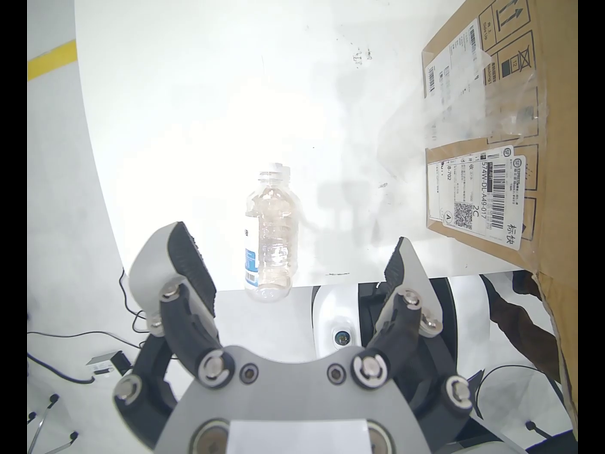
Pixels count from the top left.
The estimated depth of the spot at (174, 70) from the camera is 27cm.
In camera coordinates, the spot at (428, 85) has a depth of 25cm.
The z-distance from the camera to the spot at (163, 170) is 30cm.
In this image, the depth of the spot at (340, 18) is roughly 25cm.
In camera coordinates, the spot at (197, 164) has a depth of 30cm.
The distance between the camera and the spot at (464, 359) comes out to 63cm.
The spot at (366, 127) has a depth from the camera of 27cm.
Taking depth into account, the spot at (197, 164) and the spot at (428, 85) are 33cm apart.
